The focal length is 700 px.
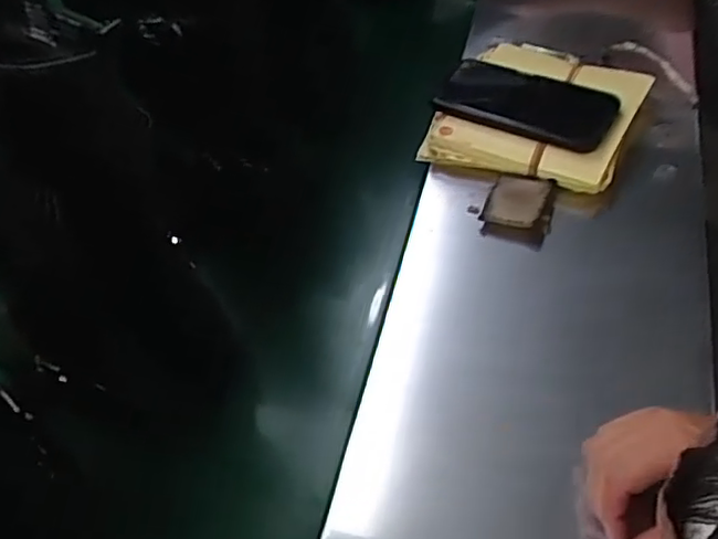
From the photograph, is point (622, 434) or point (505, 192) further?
point (505, 192)

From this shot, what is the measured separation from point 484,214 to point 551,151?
9.0 cm

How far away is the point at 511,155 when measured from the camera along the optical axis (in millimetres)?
658

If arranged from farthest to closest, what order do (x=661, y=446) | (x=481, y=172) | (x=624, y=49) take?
(x=624, y=49) > (x=481, y=172) > (x=661, y=446)

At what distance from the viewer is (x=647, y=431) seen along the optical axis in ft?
1.410

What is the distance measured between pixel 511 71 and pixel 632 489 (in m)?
0.460

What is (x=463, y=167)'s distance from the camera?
0.673 m

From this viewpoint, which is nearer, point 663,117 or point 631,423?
point 631,423

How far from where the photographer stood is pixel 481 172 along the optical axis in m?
0.665

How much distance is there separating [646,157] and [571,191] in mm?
145

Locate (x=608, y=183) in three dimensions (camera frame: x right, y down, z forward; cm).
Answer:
(22.2, -7.6, 62.7)

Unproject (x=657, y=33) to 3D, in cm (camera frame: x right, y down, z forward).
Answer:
(43.7, -34.5, 102.6)

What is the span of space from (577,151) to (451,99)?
13.2 centimetres

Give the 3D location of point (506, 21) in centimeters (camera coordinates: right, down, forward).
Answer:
(24.7, -41.5, 117.4)

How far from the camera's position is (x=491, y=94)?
0.680m

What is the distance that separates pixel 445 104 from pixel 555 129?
0.354 ft

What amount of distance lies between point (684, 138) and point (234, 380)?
51.6 cm

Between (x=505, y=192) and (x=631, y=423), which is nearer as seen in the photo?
(x=631, y=423)

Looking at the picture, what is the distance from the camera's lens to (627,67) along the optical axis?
0.739m

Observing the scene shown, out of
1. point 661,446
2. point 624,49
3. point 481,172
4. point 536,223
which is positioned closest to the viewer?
point 661,446

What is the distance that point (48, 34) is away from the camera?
0.408m

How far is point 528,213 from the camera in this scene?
0.612m

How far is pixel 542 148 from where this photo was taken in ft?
2.134
